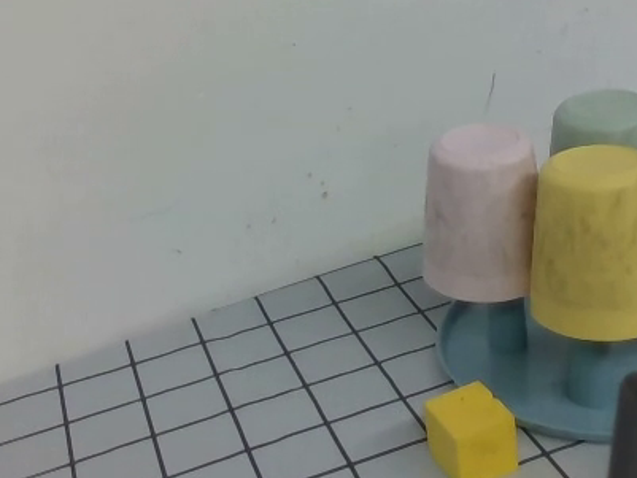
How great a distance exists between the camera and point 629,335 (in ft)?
1.556

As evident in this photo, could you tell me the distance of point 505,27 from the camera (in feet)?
2.253

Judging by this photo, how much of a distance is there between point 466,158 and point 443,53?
19.2 centimetres

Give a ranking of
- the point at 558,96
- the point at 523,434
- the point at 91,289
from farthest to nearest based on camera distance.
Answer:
the point at 558,96 → the point at 91,289 → the point at 523,434

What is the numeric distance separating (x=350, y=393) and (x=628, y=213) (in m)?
0.200

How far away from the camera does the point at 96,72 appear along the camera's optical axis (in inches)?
22.73

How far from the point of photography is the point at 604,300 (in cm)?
47.1

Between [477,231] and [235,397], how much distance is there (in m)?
0.181

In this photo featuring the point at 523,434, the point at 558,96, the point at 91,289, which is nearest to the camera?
the point at 523,434

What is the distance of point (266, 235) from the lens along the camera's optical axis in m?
0.674

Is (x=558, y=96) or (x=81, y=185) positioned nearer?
(x=81, y=185)

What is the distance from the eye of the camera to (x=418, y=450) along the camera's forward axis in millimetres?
523

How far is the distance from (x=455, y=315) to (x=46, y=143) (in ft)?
0.900

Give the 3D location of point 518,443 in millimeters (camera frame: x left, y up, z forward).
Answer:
(-105, -108, 515)

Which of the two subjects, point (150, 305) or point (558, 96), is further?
point (558, 96)

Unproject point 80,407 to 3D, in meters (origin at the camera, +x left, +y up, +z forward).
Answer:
(0.145, -0.102, 0.596)

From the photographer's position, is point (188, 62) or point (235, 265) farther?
point (235, 265)

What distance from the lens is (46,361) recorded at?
0.642 m

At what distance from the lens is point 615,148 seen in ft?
1.599

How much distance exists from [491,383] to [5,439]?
11.25 inches

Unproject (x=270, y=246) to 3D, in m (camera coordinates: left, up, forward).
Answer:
(0.034, -0.006, 0.679)

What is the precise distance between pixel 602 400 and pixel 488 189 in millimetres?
131

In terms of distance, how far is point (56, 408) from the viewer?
1.962ft
